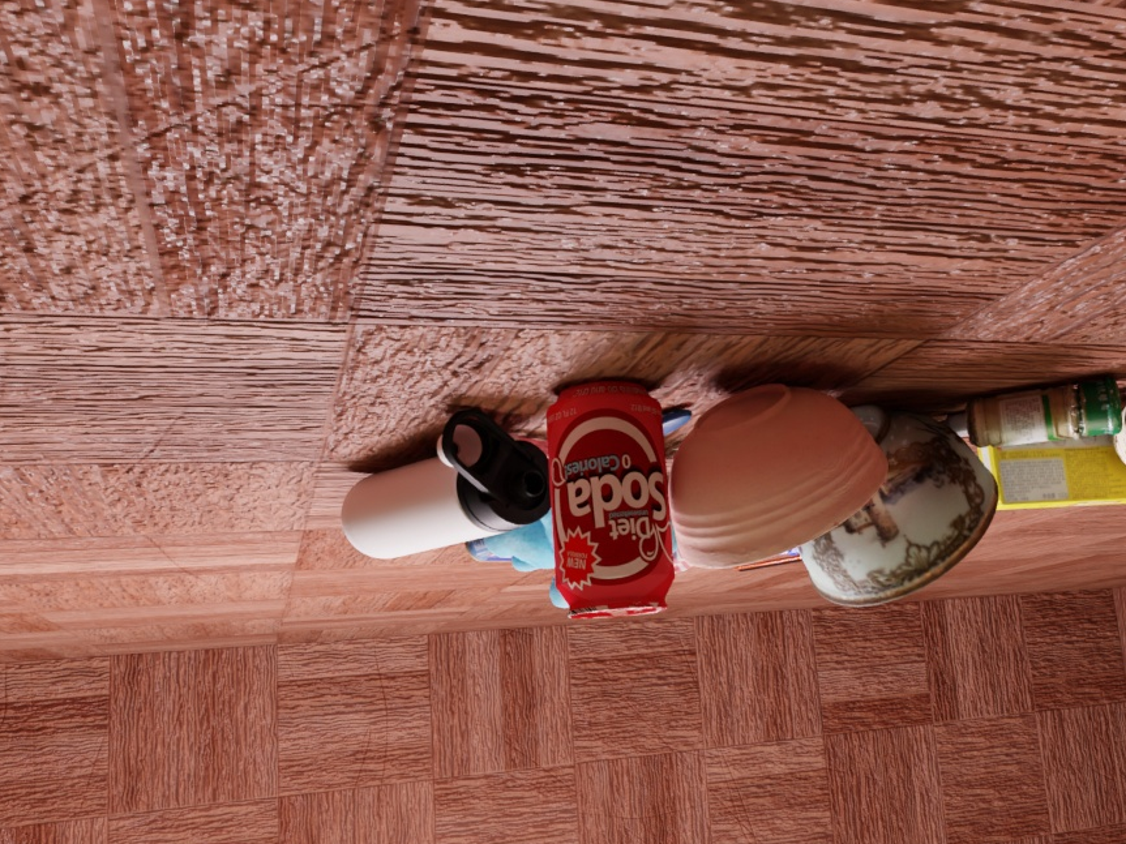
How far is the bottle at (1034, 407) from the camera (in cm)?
87.6
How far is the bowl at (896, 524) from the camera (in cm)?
87.7
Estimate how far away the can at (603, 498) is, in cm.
76.0
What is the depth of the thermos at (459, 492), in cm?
87.7
